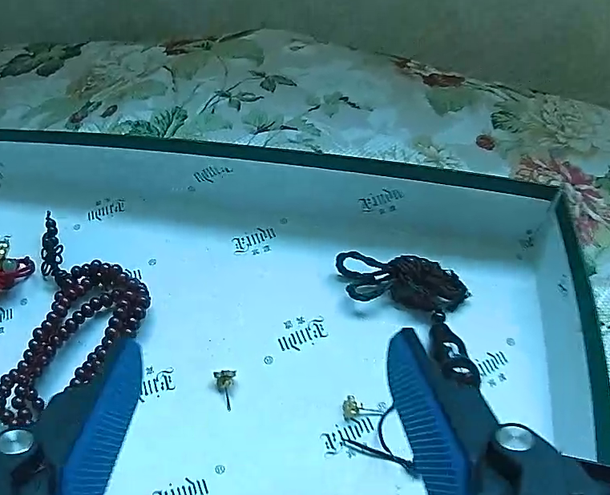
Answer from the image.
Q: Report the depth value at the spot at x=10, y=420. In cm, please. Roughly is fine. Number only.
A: 14
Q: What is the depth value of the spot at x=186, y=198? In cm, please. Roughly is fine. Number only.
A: 21
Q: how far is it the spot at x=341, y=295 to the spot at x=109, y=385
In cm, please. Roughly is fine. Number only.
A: 12
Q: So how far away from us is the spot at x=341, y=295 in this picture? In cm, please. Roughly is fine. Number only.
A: 19
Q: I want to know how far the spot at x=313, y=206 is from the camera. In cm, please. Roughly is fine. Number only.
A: 21
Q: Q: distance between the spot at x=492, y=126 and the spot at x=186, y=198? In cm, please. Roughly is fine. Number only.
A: 20
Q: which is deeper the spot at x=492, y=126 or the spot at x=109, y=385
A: spot at x=492, y=126
